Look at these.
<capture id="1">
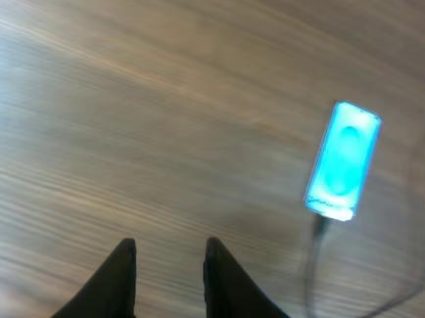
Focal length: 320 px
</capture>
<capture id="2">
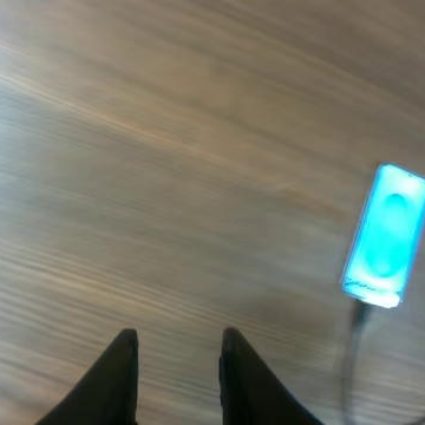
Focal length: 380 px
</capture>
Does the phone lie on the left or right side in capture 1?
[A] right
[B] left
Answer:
[A] right
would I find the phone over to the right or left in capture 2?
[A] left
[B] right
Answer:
[B] right
